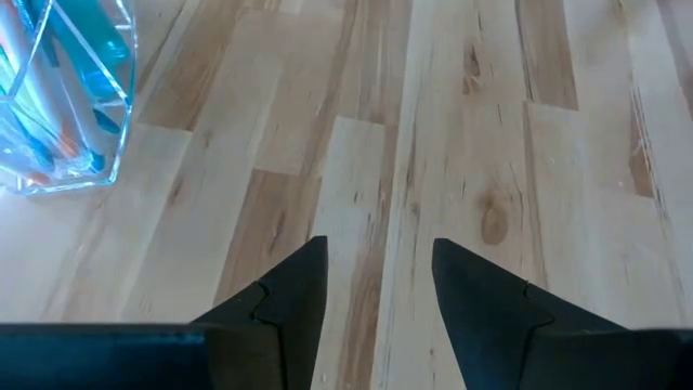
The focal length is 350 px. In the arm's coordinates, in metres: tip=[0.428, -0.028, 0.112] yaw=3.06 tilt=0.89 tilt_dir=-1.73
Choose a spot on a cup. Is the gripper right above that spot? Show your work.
Cup: pixel (65, 99)
Where the gripper would land: (350, 322)
Gap right in the picture ≈ -0.154 m
Gap up in the picture ≈ 0.096 m
Picture right, in the arm's axes = (cos(yaw), sin(yaw)) = (cos(3.06), sin(3.06)) = (-0.997, 0.082)
Picture up, in the arm's axes = (-sin(yaw), cos(yaw)) = (-0.082, -0.997)
Move = gap right × picture right + gap up × picture up = -0.154 × (-0.997, 0.082) + 0.096 × (-0.082, -0.997) = (0.146, -0.108) m
New position = tip + move = (0.428, -0.028) + (0.146, -0.108) = (0.574, -0.136) m
Distance to move = √(0.146² + (-0.108)²) = 0.182 m
Lined up (within 0.02 m)? 0.182 ≥ 0.02, so no
